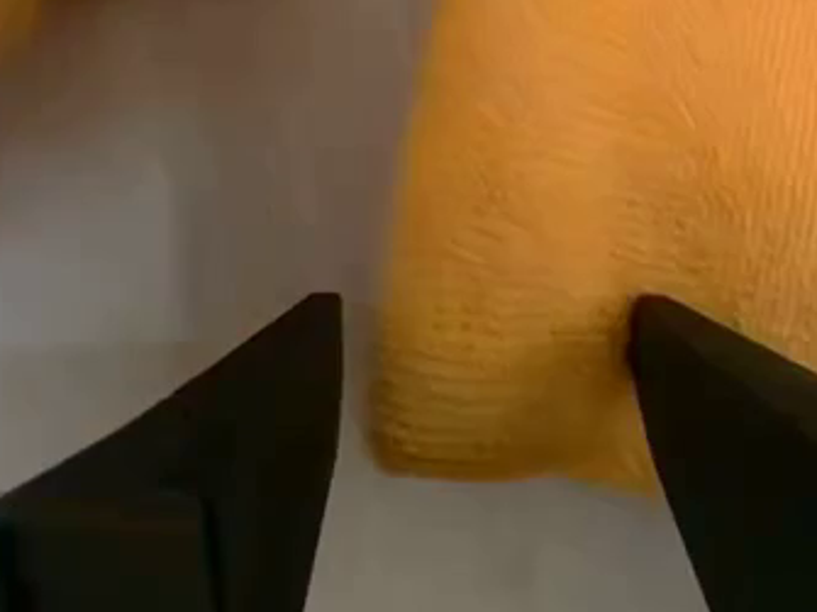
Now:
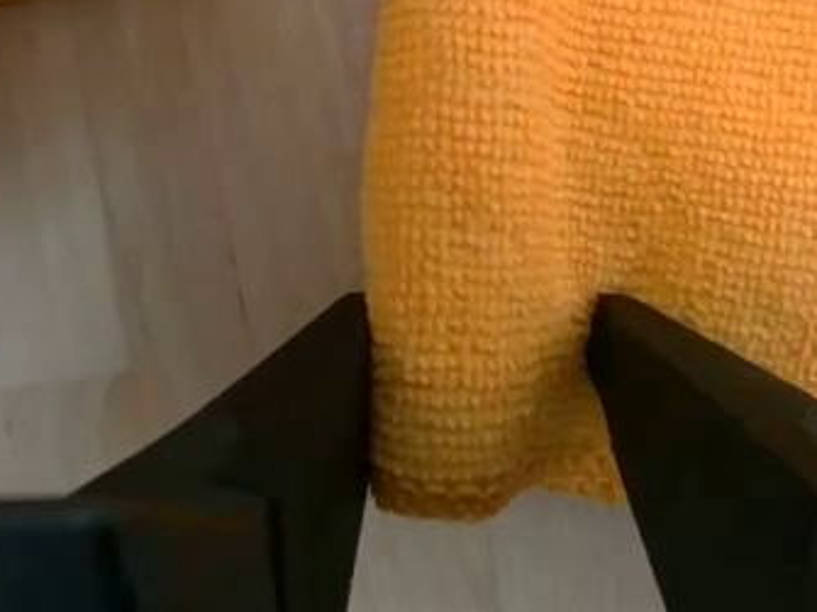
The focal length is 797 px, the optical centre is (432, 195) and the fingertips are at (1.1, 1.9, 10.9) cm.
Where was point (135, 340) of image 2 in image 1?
[193, 311]
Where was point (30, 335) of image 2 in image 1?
[96, 301]
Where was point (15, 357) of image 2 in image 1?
[80, 320]
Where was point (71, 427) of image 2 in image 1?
[124, 390]
